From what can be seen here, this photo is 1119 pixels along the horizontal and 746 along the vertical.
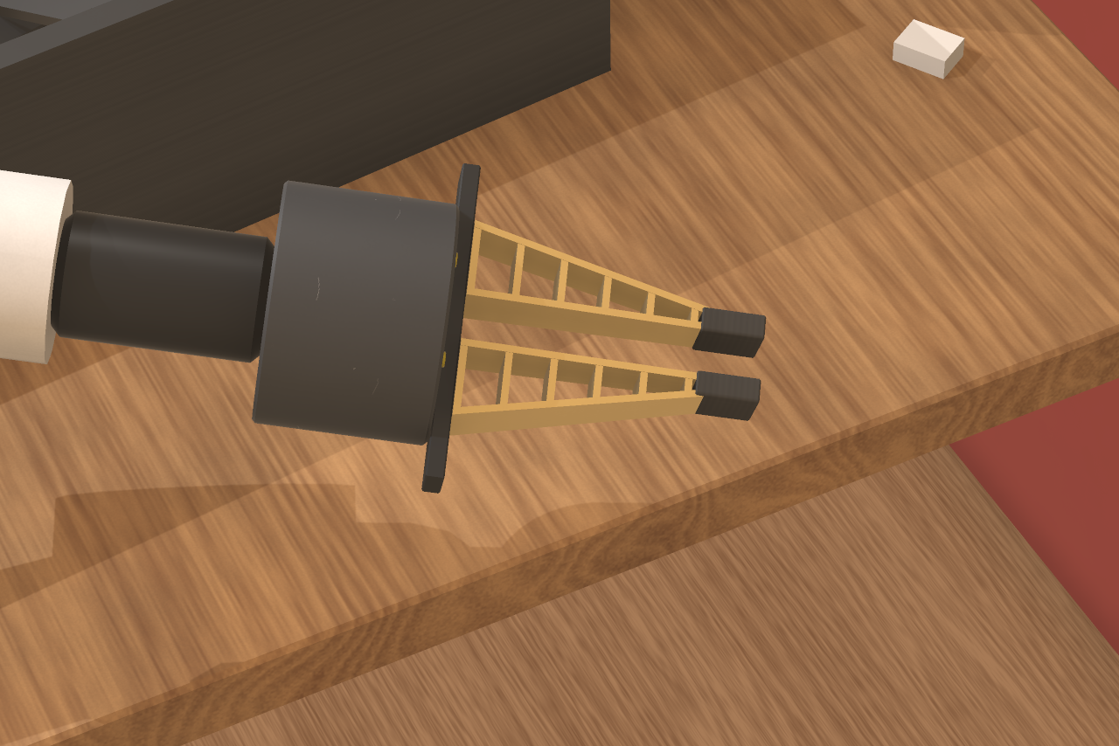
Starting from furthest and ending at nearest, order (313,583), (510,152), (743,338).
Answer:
(510,152) > (313,583) > (743,338)

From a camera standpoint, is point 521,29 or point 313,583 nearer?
point 313,583

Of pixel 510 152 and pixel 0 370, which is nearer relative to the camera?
pixel 0 370

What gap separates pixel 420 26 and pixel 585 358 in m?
0.254

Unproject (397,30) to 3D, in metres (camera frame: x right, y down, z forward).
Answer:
(-0.062, -0.131, 1.212)

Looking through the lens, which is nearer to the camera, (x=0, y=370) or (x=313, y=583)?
(x=313, y=583)

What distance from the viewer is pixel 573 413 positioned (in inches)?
39.72

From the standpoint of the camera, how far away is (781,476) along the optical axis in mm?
1148

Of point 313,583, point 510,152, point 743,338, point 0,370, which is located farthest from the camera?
point 510,152

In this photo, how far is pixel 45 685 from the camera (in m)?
1.075

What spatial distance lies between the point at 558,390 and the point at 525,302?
15.9 cm

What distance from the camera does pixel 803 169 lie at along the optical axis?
4.097ft

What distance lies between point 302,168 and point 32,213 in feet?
0.850

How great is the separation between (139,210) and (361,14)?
0.112 meters

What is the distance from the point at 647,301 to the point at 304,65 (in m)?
0.237

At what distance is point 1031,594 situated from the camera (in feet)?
6.288

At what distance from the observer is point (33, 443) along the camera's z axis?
115.4 centimetres

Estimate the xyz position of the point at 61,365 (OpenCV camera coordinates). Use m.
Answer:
(-0.185, -0.003, 1.182)

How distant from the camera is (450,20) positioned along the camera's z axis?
1225 millimetres

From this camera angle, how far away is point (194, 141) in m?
1.189

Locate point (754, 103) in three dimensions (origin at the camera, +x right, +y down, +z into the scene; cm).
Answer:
(7.9, -10.8, 127.7)

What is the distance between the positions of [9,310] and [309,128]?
26.1 cm

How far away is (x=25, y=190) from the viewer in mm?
987
